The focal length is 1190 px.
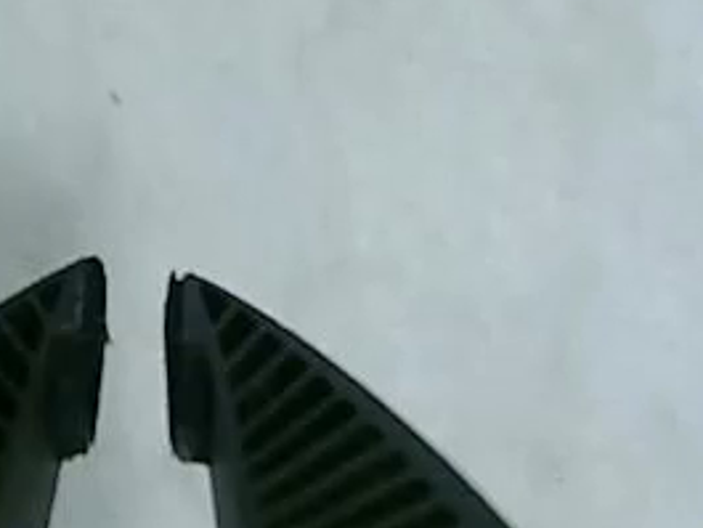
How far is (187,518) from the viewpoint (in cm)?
17.8

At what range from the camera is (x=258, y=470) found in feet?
0.324

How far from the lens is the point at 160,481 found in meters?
0.176

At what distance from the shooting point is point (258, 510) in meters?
0.095
